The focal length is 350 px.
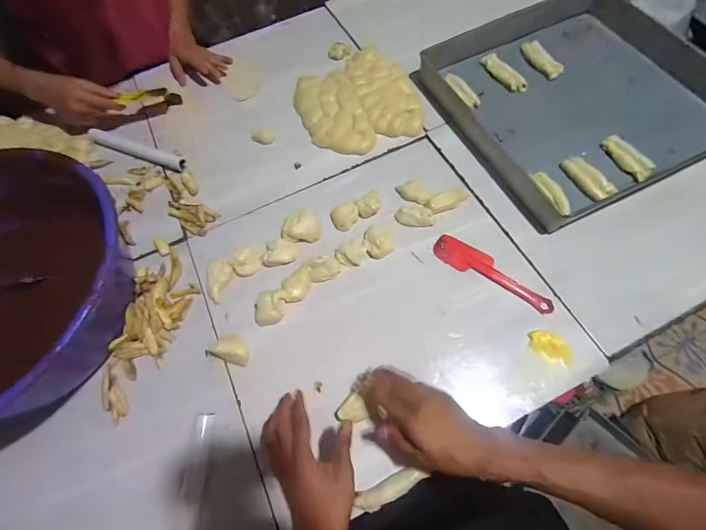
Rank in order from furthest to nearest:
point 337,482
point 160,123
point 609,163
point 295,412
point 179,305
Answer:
point 160,123 → point 609,163 → point 179,305 → point 295,412 → point 337,482

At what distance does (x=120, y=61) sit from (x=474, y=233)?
846 mm

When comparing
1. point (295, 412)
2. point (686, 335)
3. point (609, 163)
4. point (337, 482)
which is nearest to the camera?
point (337, 482)

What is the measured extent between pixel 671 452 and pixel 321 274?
1243mm

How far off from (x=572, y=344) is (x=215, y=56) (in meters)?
0.892

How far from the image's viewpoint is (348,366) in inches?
19.43

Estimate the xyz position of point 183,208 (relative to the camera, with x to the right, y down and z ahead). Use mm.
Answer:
(-310, -104, 635)

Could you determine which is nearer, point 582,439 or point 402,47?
point 402,47

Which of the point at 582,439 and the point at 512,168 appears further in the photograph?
the point at 582,439

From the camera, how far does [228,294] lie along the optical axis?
1.849 ft

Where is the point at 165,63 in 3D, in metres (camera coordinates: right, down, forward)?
(-0.439, -0.473, 0.814)

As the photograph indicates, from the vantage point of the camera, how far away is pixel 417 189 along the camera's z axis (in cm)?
61.7

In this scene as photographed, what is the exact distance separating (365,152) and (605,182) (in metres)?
0.426

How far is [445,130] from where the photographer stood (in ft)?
2.265

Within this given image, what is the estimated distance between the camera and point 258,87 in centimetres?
82.3

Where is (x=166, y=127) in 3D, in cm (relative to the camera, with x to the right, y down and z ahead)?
(-40.9, -30.1, 76.0)

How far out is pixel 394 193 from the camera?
64.4 centimetres

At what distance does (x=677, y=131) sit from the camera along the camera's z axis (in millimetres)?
708

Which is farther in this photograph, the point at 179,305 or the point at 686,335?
the point at 686,335

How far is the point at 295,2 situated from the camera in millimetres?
1132

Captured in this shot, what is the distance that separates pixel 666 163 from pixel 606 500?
73.0 cm

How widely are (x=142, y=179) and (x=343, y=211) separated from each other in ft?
1.353

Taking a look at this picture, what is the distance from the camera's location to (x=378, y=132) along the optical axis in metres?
0.680
